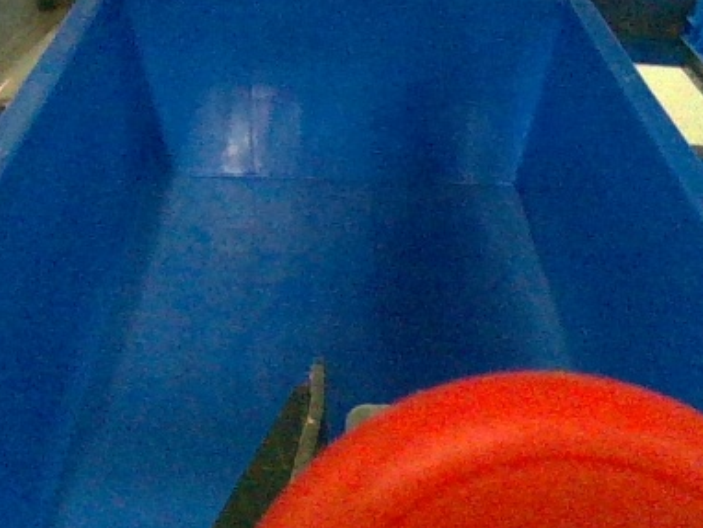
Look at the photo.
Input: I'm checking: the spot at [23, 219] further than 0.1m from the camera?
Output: Yes.
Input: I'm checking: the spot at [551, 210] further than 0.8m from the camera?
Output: No.
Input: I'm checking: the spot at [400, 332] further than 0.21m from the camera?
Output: Yes.
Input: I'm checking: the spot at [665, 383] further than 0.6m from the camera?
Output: No.
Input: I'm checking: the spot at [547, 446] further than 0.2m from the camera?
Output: No.
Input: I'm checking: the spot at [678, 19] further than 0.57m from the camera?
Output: Yes.
